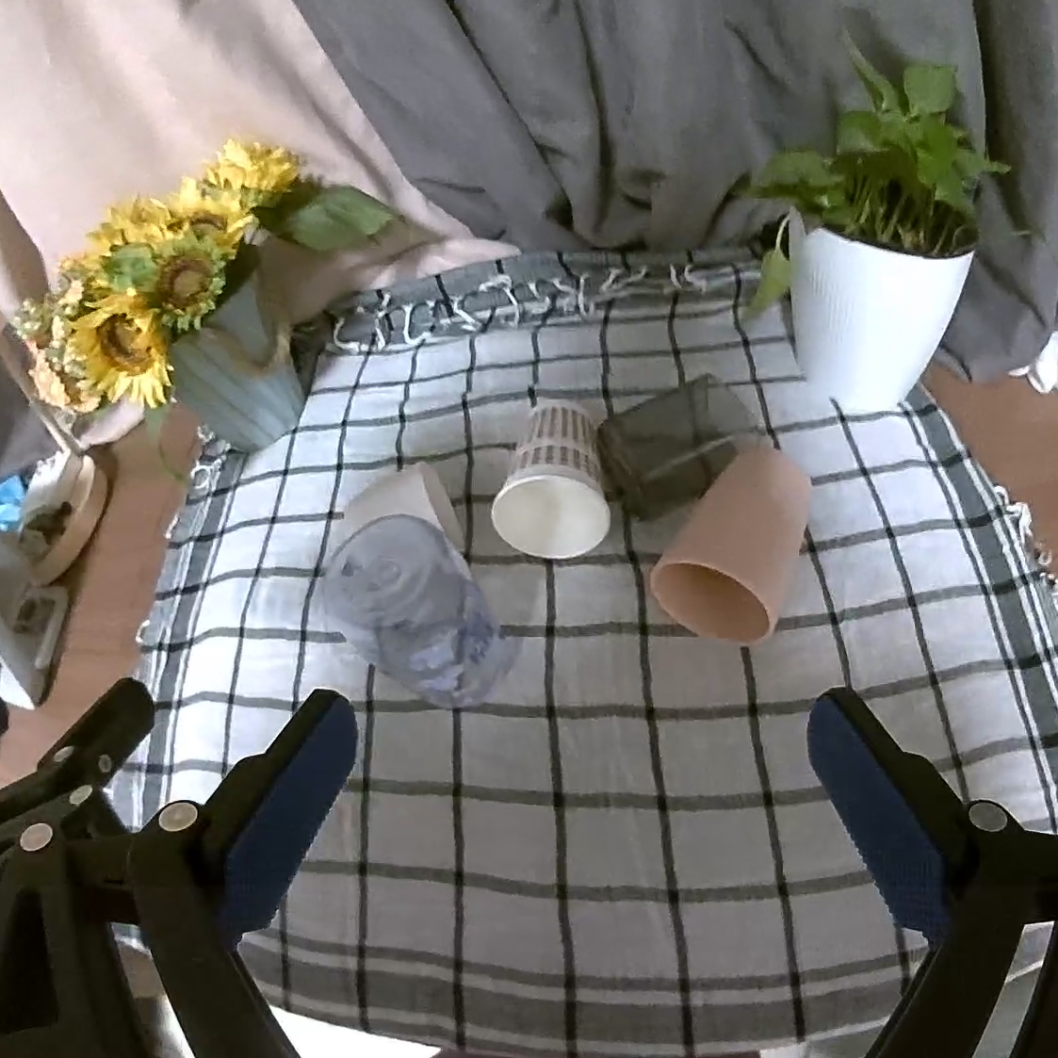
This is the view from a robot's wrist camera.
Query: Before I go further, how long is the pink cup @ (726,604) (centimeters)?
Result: Around 11.9 cm long.
